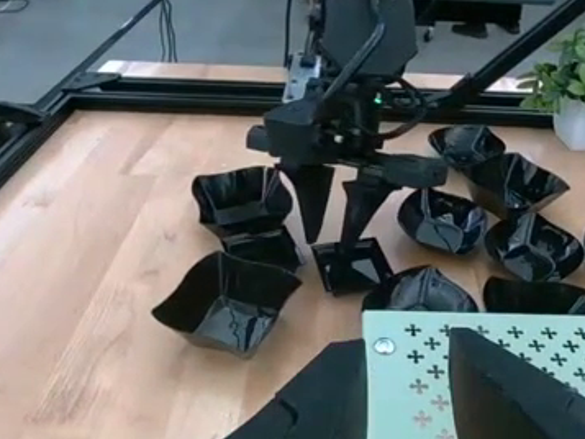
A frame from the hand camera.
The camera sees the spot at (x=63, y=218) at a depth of 556 millimetres.
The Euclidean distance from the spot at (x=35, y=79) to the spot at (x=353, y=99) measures 3321 millimetres.
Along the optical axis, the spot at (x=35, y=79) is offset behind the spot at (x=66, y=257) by 2762 millimetres.
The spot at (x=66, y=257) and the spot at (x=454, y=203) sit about 371 millimetres from each other.
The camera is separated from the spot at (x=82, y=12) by 4292 millimetres.
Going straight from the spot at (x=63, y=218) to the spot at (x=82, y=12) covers 4260 millimetres.
